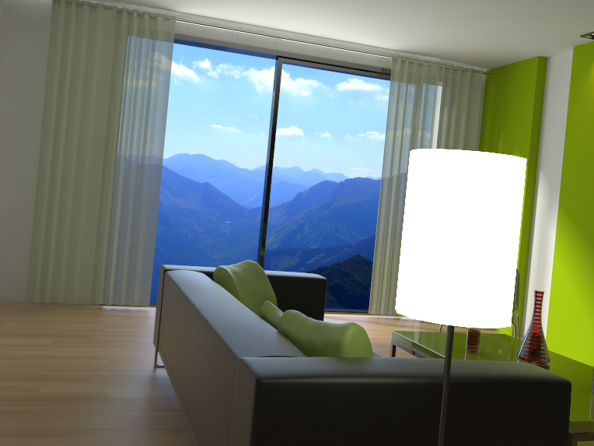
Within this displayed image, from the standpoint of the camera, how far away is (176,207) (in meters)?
12.5

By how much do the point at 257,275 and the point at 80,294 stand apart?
2.58 metres

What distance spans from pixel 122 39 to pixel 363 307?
807 centimetres

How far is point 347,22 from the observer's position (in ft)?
19.2

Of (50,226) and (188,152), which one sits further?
(188,152)

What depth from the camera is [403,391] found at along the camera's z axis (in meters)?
1.93

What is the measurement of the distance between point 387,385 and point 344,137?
11.1 m

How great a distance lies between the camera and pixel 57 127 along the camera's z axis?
5.92m

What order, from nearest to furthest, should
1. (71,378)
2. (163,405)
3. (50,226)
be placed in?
(163,405)
(71,378)
(50,226)

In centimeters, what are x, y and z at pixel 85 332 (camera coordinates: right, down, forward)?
(-151, 78, 504)

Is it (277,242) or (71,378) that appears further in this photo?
(277,242)

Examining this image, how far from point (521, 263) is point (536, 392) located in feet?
14.9

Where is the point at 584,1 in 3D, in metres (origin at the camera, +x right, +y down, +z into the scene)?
(1.98, -1.52, 4.62)

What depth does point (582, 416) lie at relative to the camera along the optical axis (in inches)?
106

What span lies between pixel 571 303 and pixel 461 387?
13.4ft

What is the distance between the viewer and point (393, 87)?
22.2 ft

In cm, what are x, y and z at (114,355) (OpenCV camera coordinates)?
(-116, 84, 446)

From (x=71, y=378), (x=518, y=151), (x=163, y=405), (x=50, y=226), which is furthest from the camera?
(x=518, y=151)

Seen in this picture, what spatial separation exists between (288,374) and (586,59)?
192 inches

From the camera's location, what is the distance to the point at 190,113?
12.5m

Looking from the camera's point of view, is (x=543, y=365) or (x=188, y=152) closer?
(x=543, y=365)

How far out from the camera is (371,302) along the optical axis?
270 inches

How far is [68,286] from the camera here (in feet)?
19.7
